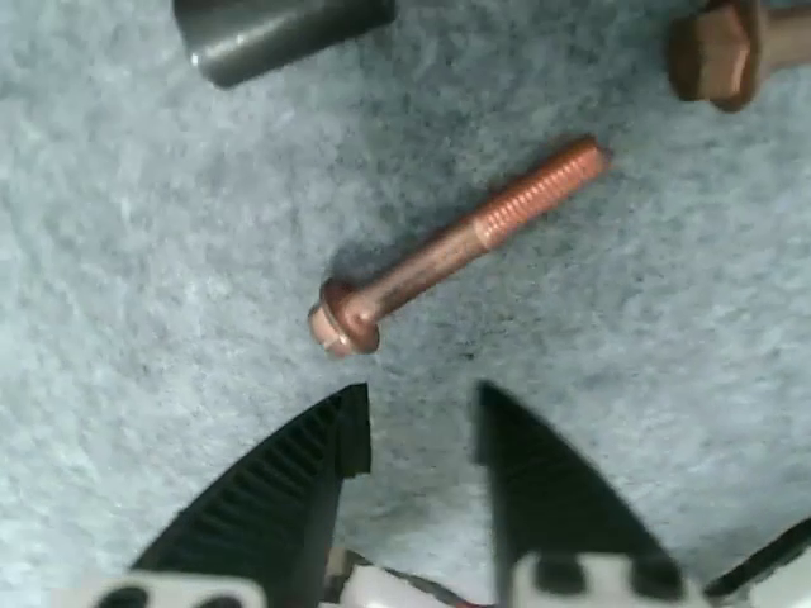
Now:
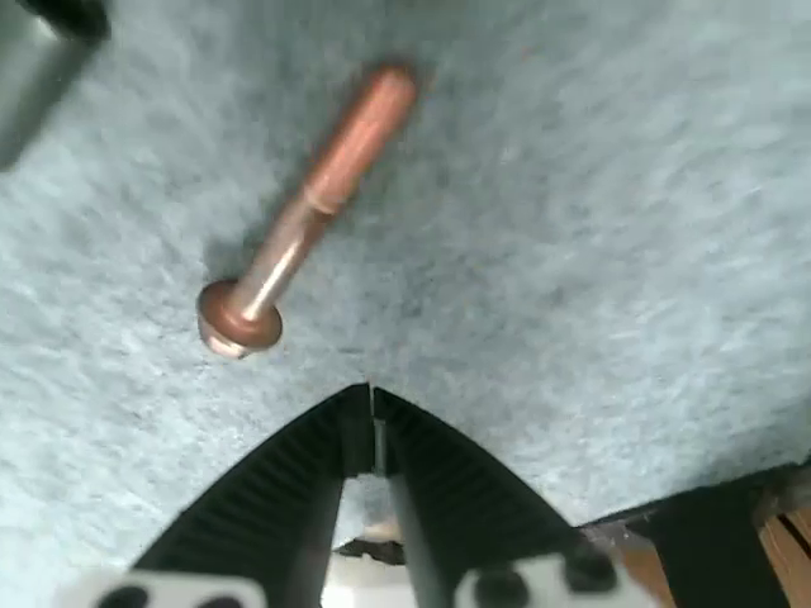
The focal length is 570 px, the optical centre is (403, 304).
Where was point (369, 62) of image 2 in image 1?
[568, 134]
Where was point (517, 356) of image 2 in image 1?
hidden
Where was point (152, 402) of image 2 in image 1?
[170, 360]
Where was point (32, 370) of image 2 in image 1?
[65, 285]
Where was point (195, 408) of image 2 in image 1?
[211, 380]
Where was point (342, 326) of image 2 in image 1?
[401, 346]
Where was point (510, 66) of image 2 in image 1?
[664, 181]
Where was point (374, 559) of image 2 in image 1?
hidden
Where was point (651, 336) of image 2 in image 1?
[645, 441]
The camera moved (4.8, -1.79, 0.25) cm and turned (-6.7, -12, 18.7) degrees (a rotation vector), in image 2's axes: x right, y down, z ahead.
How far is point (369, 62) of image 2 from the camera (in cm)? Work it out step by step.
Same point in image 1: (568, 134)
Lens distortion: small
Corrected for the turn = (568, 134) rotated by (6.7, 12, -18.7) degrees = (632, -29)
Parallax in x = 632 - 369 = 263 px
Pixels from centre = 632 - 403 = 229 px
Depth = (focal length * move right - pixels from centre * move ahead) / parallax = (570 * 4.8 - 229 * 0.25) / 263 = (2736 - 57.25) / 263 = 2678.75 / 263 = 10.2 cm
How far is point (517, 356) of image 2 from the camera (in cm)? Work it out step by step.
Same point in image 1: hidden, so can't triangulate
Depth: about 16.1 cm
